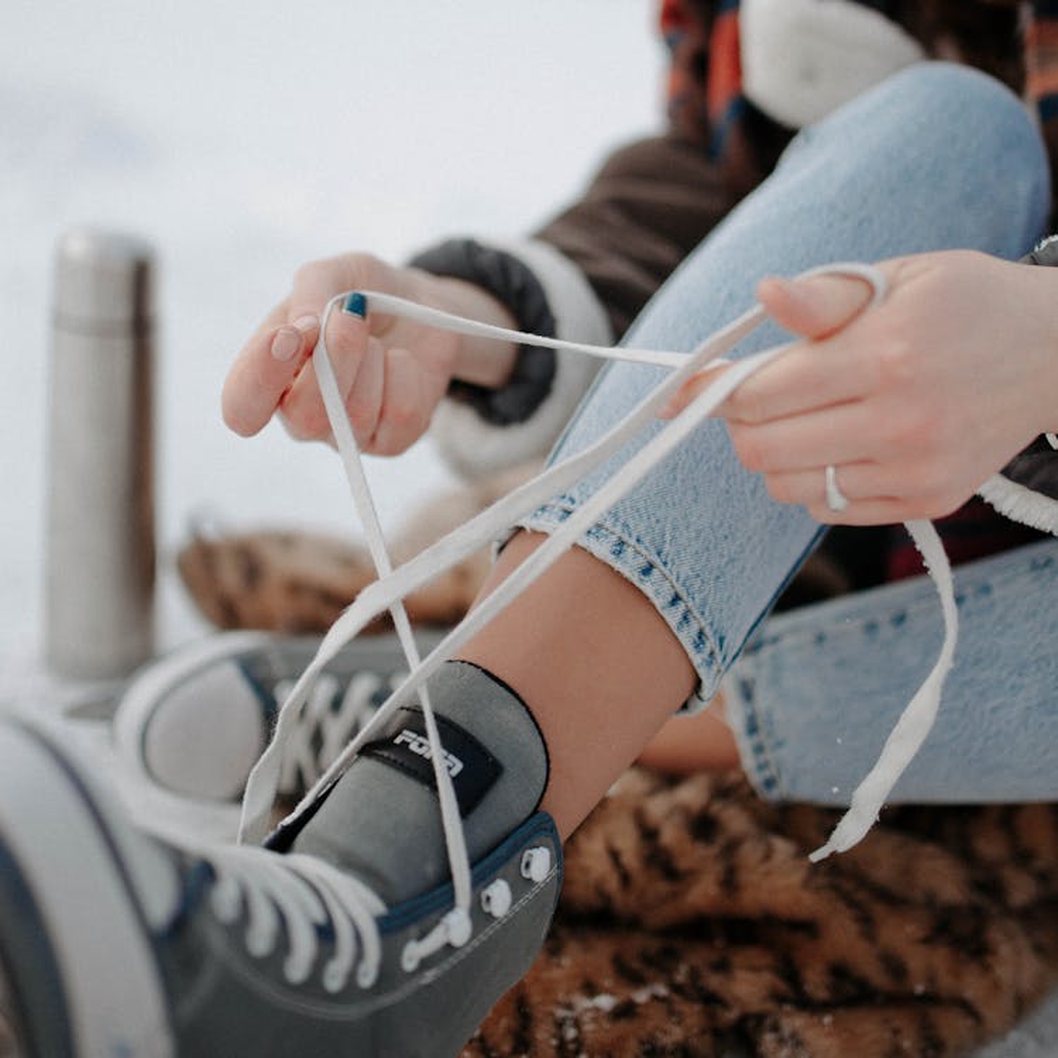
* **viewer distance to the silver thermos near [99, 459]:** 108.9 centimeters
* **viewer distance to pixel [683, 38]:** 110.4 centimeters
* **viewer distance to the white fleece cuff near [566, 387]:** 89.2 centimeters
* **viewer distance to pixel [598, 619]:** 72.1 centimeters
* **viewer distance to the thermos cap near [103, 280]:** 105.6 centimeters
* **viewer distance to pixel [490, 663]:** 71.7 centimeters
